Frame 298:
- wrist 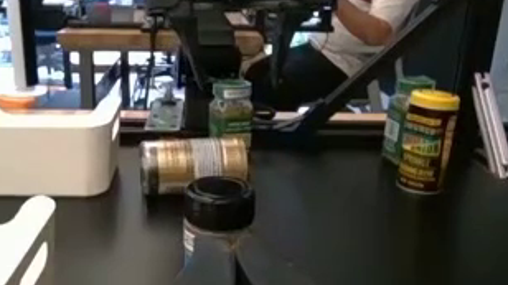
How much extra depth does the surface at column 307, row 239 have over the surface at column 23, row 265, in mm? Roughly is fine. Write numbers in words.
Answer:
Two hundred twenty-eight millimetres
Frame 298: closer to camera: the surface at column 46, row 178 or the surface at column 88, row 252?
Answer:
The surface at column 88, row 252
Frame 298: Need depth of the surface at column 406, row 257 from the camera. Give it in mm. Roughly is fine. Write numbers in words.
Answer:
Five hundred seven millimetres
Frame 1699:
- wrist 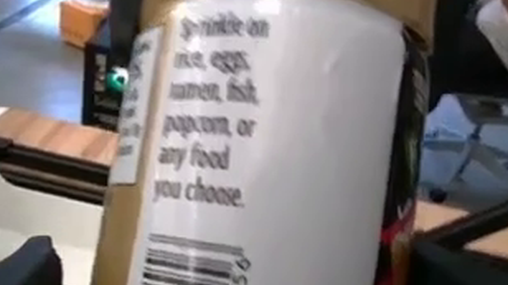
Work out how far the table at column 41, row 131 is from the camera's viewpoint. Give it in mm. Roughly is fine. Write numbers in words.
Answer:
Six hundred ninety-eight millimetres
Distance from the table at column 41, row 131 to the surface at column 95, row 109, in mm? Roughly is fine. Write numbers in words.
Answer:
One thousand six hundred thirty-three millimetres
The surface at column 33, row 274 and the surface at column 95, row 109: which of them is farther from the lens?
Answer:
The surface at column 95, row 109
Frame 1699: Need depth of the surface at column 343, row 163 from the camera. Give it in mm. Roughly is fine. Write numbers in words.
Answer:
Eighty-five millimetres
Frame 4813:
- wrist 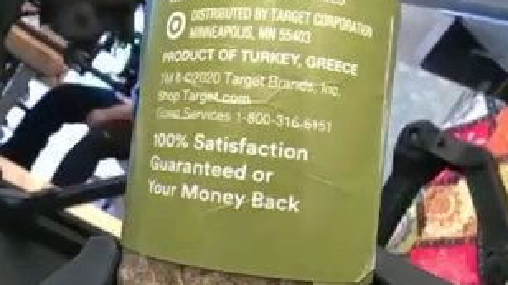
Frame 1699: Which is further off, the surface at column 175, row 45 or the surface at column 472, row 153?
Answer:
The surface at column 472, row 153
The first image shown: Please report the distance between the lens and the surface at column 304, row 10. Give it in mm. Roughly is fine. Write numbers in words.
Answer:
Five hundred thirty-seven millimetres
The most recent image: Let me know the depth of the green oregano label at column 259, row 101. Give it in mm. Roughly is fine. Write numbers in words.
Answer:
Eighty-two millimetres
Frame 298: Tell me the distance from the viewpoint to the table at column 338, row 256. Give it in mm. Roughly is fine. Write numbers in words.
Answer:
Four hundred ninety-seven millimetres
